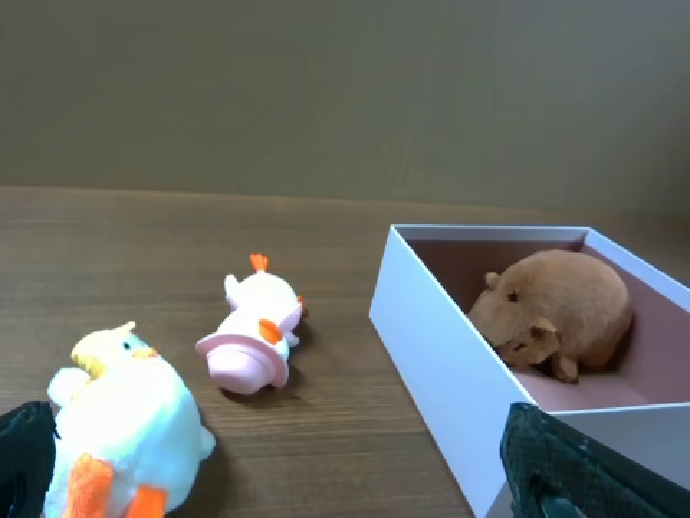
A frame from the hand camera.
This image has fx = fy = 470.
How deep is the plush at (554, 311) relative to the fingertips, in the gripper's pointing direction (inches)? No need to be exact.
8

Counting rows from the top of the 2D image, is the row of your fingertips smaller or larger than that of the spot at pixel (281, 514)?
smaller

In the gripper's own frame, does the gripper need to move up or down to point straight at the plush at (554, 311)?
down

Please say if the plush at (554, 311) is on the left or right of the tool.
right

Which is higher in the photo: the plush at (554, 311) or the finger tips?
the plush at (554, 311)

